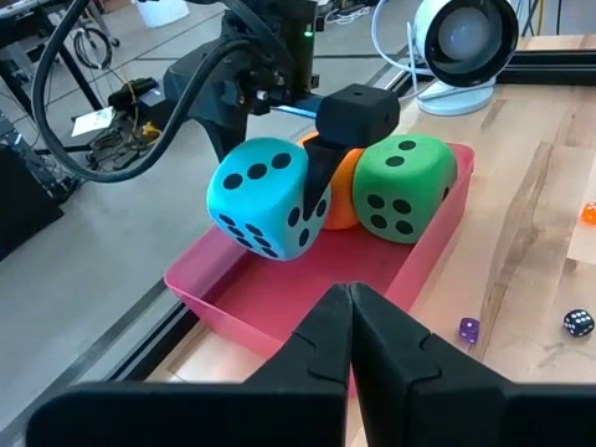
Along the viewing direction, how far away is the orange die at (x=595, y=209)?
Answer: 35.2 cm
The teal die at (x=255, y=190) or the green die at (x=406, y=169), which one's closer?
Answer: the teal die
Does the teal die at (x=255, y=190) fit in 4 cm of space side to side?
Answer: no
